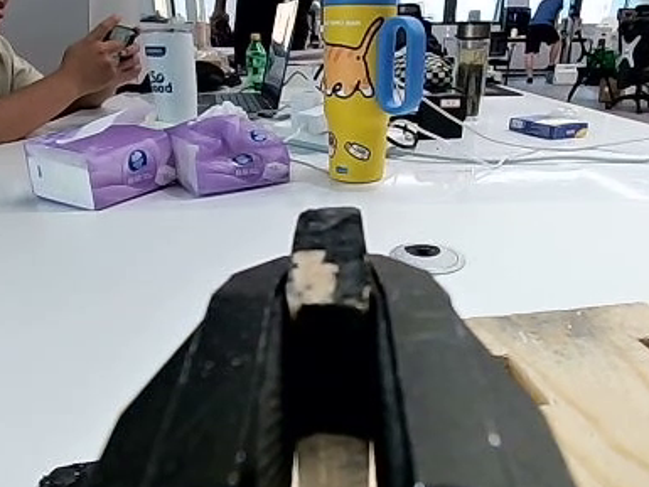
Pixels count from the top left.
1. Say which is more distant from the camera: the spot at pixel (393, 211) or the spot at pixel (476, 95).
That's the spot at pixel (476, 95).
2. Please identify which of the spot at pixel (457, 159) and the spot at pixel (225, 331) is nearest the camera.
The spot at pixel (225, 331), I think.
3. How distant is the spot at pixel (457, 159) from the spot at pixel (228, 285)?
My estimate is 0.546 m.
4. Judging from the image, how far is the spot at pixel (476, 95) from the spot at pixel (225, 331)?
Approximately 0.883 m.
